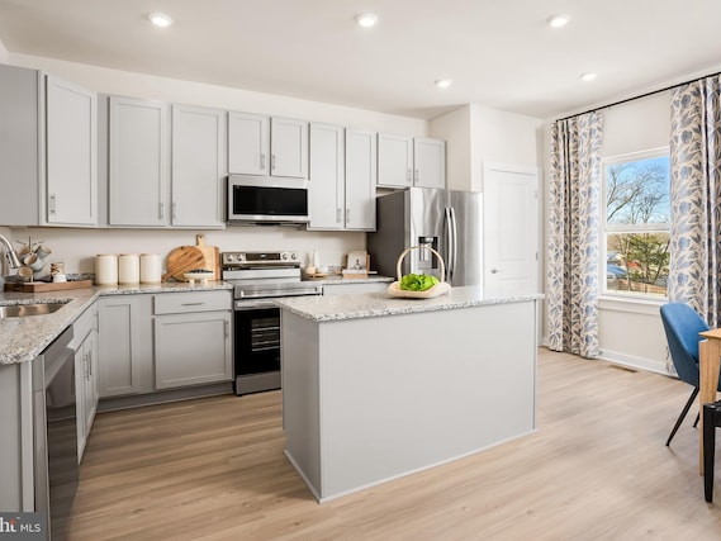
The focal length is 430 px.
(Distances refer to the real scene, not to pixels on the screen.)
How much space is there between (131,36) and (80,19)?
31cm

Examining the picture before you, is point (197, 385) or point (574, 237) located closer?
point (197, 385)

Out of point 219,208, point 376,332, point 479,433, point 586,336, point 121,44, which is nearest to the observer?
point 376,332

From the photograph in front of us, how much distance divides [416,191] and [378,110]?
129cm

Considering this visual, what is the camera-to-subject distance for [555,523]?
6.05ft

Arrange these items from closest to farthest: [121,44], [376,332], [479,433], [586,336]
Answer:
[376,332] < [479,433] < [121,44] < [586,336]

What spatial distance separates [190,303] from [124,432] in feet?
3.28

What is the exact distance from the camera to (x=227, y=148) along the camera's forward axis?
382 cm

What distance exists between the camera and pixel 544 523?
184 centimetres

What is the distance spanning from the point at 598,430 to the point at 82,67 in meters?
4.78

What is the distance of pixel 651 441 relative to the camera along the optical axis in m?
2.61

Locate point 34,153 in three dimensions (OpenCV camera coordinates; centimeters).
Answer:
(-223, -80, 296)

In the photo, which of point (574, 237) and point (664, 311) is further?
point (574, 237)

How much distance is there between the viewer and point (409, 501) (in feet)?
6.61

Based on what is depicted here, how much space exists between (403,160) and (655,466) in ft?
11.2

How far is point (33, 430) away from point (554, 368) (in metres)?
4.13

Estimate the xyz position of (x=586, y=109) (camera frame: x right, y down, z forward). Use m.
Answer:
(2.42, -1.73, 4.60)

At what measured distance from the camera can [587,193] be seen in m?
4.48

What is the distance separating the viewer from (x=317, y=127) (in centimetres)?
417

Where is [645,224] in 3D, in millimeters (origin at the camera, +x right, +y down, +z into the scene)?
(2855, -457, 4284)

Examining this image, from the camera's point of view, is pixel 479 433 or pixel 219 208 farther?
pixel 219 208

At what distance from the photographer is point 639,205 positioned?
4343 millimetres

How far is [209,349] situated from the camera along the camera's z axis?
3466 mm
